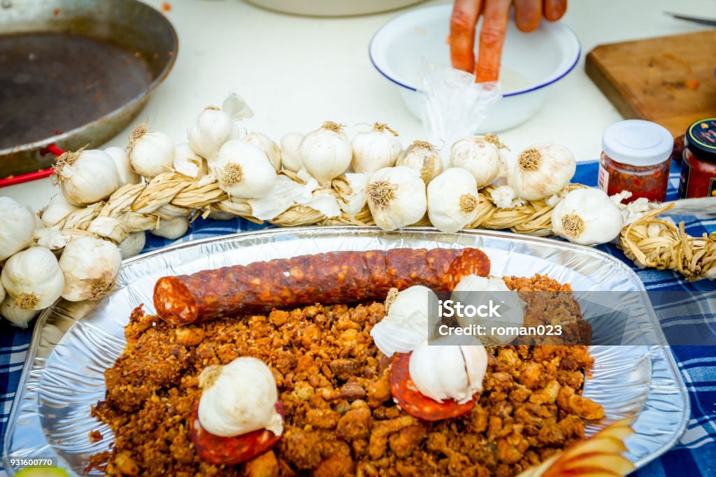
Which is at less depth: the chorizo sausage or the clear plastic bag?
That would be the chorizo sausage.
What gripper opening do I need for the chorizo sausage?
Around 33 millimetres across.
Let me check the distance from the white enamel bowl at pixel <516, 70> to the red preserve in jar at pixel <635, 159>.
The distance is about 240 millimetres.
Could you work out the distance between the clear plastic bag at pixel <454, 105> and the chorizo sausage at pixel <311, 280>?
222 millimetres
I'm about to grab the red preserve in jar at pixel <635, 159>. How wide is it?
Maybe 62 millimetres.
